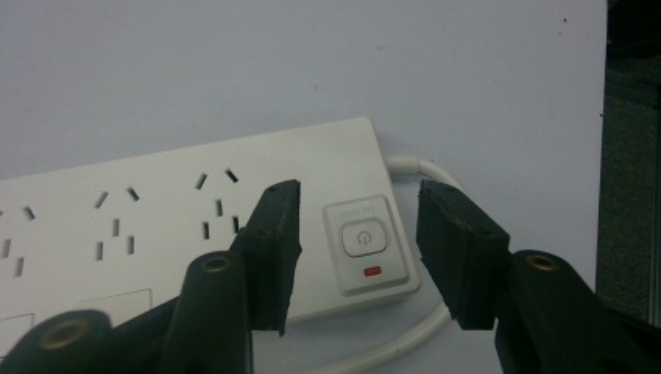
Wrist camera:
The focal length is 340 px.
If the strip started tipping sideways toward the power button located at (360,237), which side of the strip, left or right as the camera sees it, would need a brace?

Right.

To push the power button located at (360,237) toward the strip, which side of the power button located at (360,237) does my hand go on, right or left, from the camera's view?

Right.

